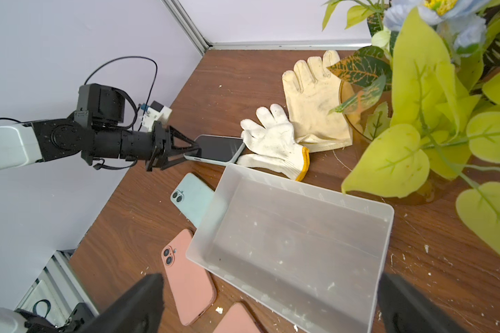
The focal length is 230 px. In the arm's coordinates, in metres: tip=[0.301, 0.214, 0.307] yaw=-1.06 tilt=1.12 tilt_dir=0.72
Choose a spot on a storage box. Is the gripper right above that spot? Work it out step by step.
Storage box: pixel (296, 252)
Where the gripper would land: (343, 317)
Error right in the picture ≈ -0.058 m
Error up in the picture ≈ 0.084 m
Picture right, in the arm's axes = (cos(yaw), sin(yaw)) = (cos(-1.06), sin(-1.06)) = (0.489, -0.872)
Picture up, in the arm's axes = (-sin(yaw), cos(yaw)) = (0.872, 0.489)
Move = error right × picture right + error up × picture up = -0.058 × (0.489, -0.872) + 0.084 × (0.872, 0.489) = (0.045, 0.092) m
New position = tip + move = (0.301, 0.214) + (0.045, 0.092) = (0.346, 0.306) m
Length of the move = √(0.045² + 0.092²) = 0.102 m
Lined up (within 0.02 m)? 0.102 ≥ 0.02, so no
